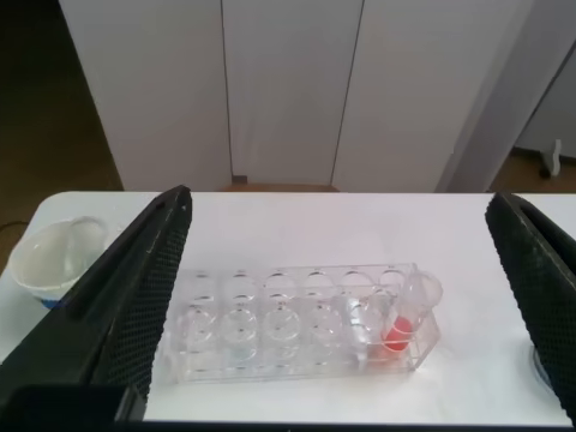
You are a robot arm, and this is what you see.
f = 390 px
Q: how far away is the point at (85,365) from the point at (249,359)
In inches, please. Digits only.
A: 12.2
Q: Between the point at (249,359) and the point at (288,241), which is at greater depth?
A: point at (288,241)
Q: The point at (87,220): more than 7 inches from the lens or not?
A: Yes.
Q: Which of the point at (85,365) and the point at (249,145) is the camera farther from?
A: point at (249,145)
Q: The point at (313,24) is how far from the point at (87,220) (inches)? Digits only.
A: 38.2
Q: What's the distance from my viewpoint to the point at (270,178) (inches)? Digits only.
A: 61.1
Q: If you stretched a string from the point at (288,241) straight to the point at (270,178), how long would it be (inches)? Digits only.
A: 42.9
